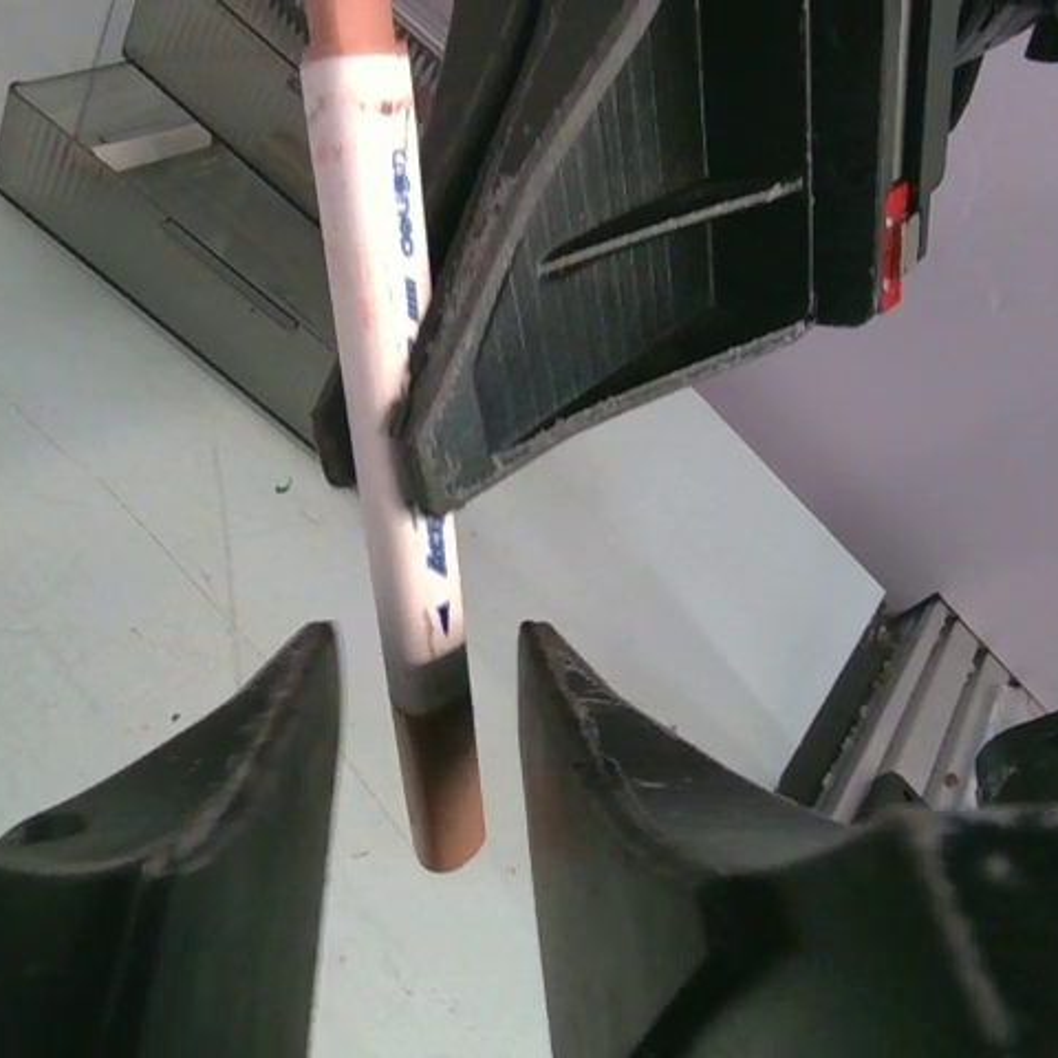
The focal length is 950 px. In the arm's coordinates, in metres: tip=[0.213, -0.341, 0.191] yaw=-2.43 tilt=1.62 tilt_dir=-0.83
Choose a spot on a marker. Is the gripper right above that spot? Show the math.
Marker: at (360, 82)
Spot straight below the gripper: (104, 980)
Gap right in the image ~ -0.044 m (as if seen from straight overhead; perspective puts the point's pixel right of the landing spot)
Gap up in the image ~ 0.022 m
Image right, in the arm's axes = (cos(yaw), sin(yaw)) = (cos(-2.43), sin(-2.43)) = (-0.757, -0.653)
Image up, in the arm's axes = (-sin(yaw), cos(yaw)) = (0.653, -0.757)
Move = gap right * image right + gap up * image up = -0.044 * (-0.757, -0.653) + 0.022 * (0.653, -0.757) = (0.048, 0.012) m
Target = tip + move = (0.213, -0.341) + (0.048, 0.012) = (0.261, -0.329) m
Length of the move = sqrt(0.048**2 + 0.012**2) = 0.049 m
Lined up (within 0.02 m)? 0.049 >= 0.02, so no
